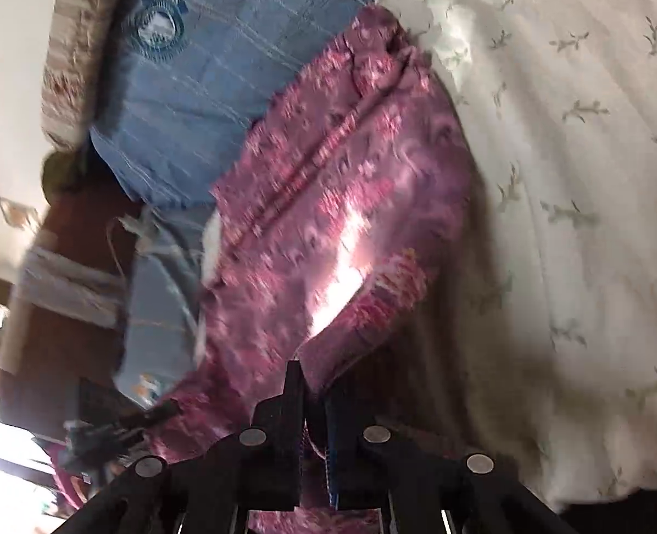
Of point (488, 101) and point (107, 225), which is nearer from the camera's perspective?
point (488, 101)

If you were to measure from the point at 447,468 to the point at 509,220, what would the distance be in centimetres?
13.0

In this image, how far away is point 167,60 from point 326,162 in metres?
0.471

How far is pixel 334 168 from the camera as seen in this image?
0.281m

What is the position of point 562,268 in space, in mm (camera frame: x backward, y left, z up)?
(-126, -105, 0)

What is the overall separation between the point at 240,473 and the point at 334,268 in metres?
0.192

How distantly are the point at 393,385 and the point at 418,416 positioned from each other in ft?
0.080

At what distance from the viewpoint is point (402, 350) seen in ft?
0.619

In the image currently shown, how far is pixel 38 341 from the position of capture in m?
0.651

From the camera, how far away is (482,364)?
15.6 centimetres

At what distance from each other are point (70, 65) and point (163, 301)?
1.837 feet

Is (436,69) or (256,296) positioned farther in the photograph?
(256,296)

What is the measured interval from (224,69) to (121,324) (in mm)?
706

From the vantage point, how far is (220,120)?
1.914 ft

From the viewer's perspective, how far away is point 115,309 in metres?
0.806

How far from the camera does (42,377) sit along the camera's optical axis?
2.064ft

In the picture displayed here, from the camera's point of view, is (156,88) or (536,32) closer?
(536,32)

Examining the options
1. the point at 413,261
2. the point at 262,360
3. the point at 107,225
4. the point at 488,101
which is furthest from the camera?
the point at 107,225

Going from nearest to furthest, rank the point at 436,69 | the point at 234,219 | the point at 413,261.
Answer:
the point at 413,261 < the point at 436,69 < the point at 234,219

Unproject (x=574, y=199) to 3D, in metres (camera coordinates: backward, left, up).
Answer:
(-0.121, -0.111, 0.031)

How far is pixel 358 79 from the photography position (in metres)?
0.270

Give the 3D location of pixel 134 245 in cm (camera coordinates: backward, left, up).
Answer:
(-85.7, 55.2, 6.4)

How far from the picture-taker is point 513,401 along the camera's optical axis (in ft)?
0.448
